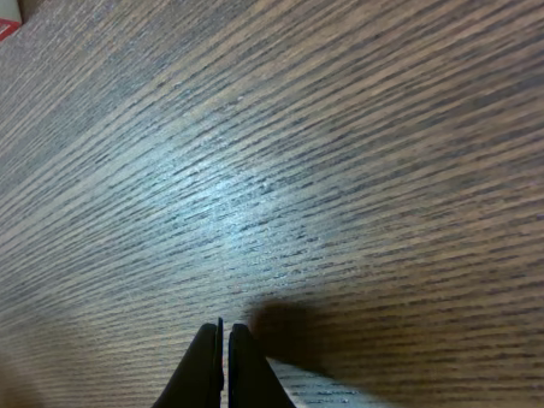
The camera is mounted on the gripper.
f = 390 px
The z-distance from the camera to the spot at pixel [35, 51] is 0.119 m.
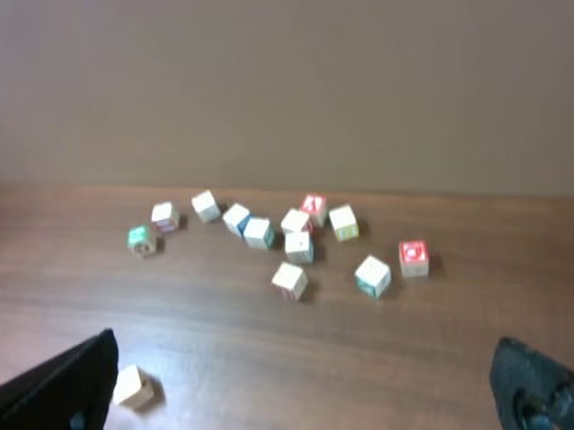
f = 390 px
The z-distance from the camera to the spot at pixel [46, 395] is 0.072 m.
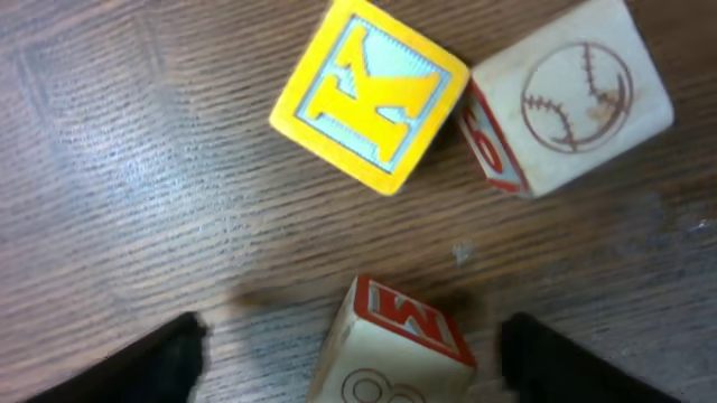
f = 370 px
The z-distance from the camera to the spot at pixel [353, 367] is 0.076 m.
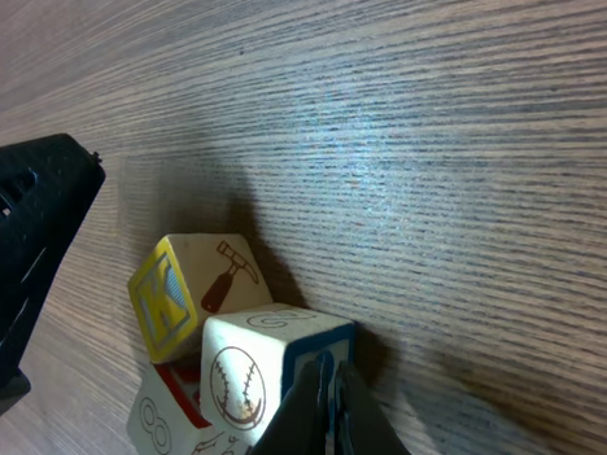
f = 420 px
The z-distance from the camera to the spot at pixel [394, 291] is 0.110 m.
